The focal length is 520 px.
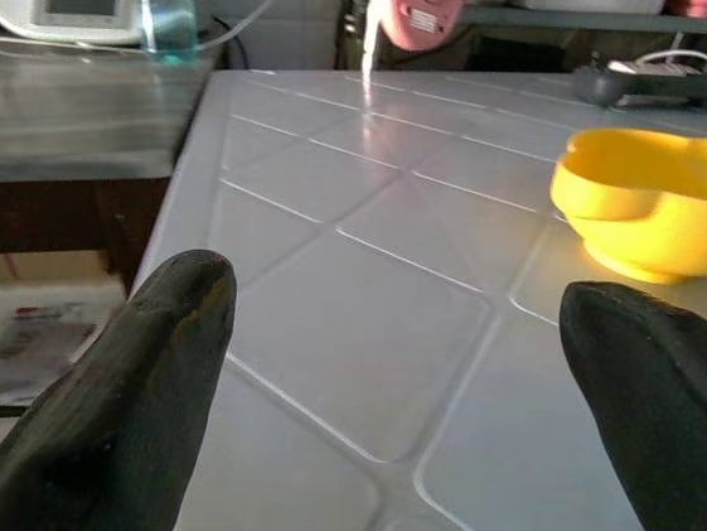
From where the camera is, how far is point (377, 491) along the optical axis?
15.3 cm

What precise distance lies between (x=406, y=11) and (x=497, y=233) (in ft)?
1.344

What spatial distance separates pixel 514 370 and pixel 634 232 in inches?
3.59

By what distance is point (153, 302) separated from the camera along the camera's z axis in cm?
7.8

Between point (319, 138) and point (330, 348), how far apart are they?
0.891 feet

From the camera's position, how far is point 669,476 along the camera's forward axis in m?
0.069

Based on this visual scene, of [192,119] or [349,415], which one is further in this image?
[192,119]

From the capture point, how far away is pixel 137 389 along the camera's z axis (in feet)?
0.205

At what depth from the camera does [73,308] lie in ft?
3.061

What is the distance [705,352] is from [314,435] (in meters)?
0.125

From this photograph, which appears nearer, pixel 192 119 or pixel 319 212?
pixel 319 212

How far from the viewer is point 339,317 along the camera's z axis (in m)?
0.224

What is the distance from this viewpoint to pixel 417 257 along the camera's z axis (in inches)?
10.68

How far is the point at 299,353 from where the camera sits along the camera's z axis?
0.664 ft

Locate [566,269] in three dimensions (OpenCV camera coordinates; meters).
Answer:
(0.111, 0.002, 0.265)

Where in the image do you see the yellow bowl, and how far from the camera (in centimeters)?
(668, 212), 21.7 centimeters

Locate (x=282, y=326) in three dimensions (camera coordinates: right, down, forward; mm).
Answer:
(-30, 25, 217)

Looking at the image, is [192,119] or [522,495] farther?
[192,119]
